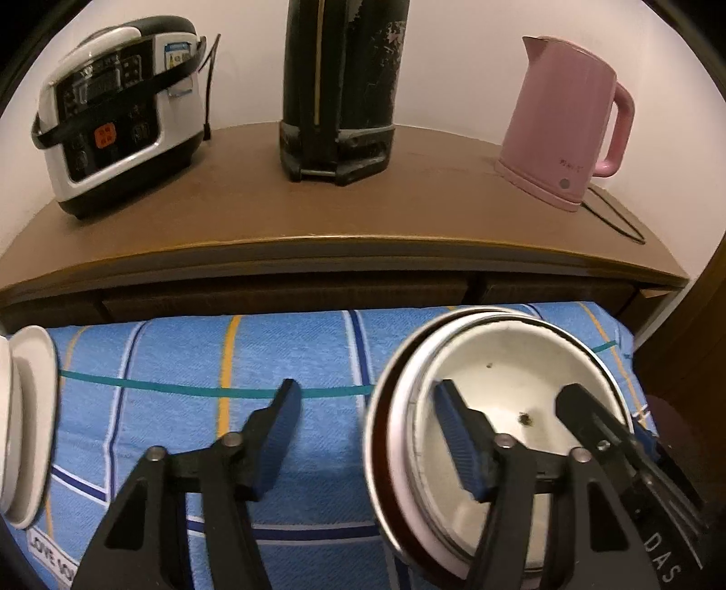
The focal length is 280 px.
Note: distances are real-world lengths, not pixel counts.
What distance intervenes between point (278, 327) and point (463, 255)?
139 millimetres

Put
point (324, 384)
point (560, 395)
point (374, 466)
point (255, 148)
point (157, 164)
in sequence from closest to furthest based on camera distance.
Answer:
point (374, 466), point (560, 395), point (324, 384), point (157, 164), point (255, 148)

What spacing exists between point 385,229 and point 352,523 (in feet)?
0.57

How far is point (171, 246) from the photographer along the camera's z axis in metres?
0.15

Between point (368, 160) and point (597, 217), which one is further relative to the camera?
point (597, 217)

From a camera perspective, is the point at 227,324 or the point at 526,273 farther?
the point at 526,273

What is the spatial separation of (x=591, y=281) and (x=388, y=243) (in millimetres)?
263

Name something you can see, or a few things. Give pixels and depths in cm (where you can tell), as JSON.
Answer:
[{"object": "worn black flask", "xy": [340, 86], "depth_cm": 15.5}, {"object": "blue checked cloth", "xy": [182, 359], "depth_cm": 14.7}, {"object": "pink kettle", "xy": [563, 123], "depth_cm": 21.2}, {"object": "rice cooker", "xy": [118, 109]}, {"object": "brown wooden counter", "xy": [318, 213], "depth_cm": 18.5}]

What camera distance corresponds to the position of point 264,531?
0.10 m

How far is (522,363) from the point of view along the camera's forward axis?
126 millimetres

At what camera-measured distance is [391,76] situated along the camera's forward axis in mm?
175

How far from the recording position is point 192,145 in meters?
0.23

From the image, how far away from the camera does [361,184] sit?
225 millimetres

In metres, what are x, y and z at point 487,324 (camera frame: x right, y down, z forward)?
(0.055, 0.005, 0.118)

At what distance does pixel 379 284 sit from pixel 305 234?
6.8cm

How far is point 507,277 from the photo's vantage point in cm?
22.6

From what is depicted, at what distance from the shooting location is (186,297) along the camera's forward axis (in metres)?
0.18

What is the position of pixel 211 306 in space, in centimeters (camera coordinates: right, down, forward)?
(-11.7, -0.5, 18.9)
